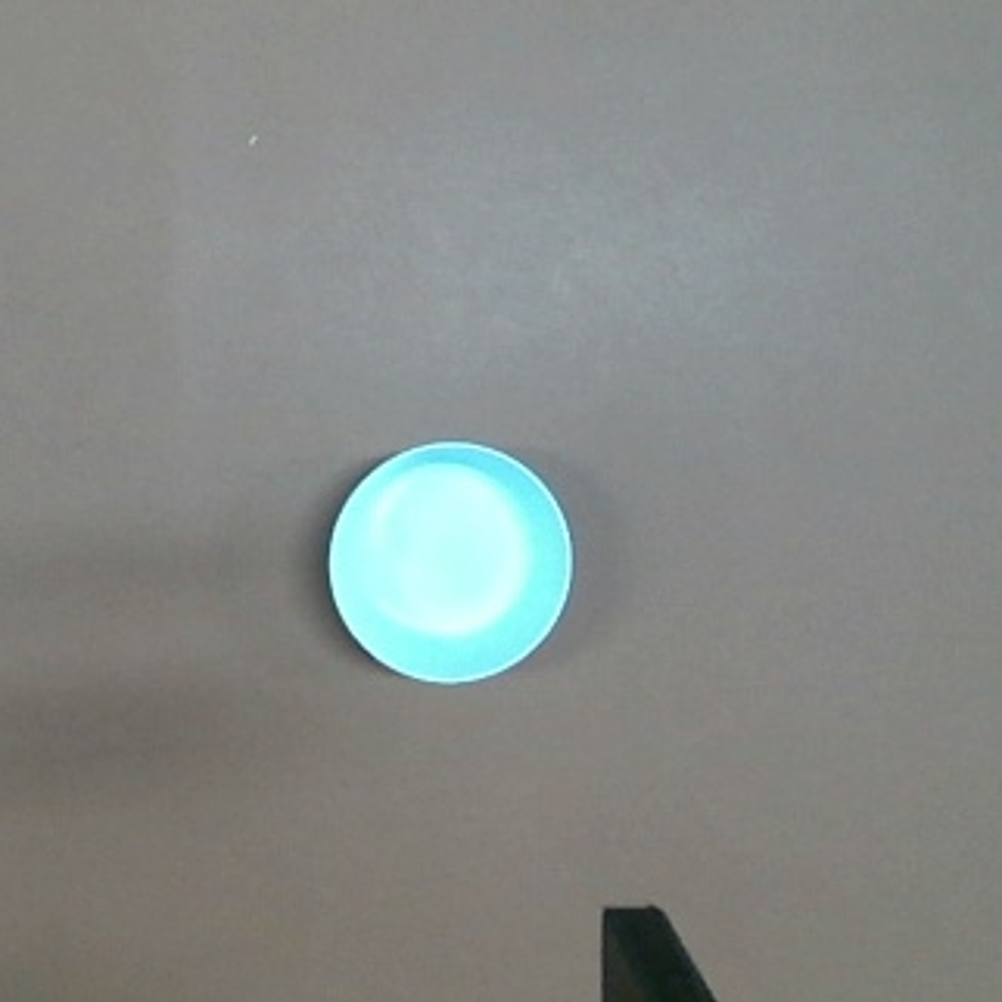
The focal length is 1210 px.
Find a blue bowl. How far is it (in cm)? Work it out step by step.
Location: (449, 552)
Edges: (331, 563), (571, 563)
Apparent size = 571 - 331 = 240 px
Physical size ≈ 12.2 cm
Depth = focal length * physical size / apparent size = 1210 * 12.2 / 240 = 61.5 cm
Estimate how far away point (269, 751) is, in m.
0.65
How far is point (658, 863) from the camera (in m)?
0.66
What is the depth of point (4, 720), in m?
0.65
